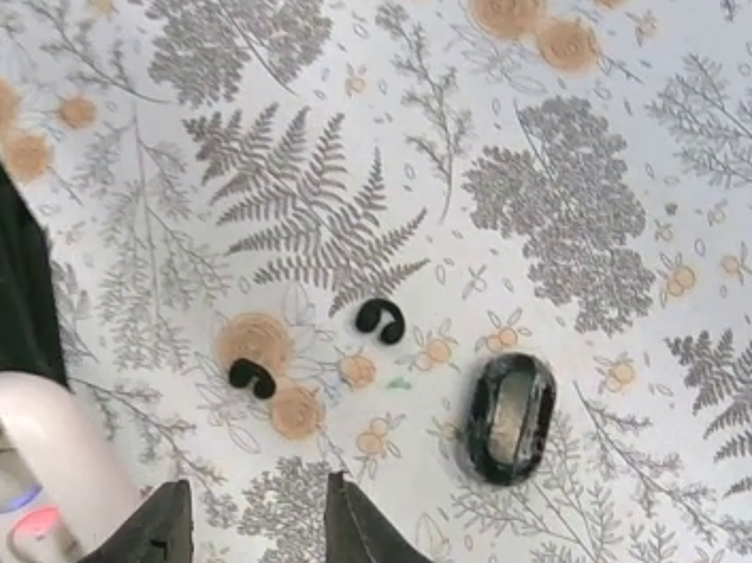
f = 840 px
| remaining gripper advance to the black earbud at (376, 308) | 23.6 centimetres |
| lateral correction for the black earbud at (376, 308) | right |
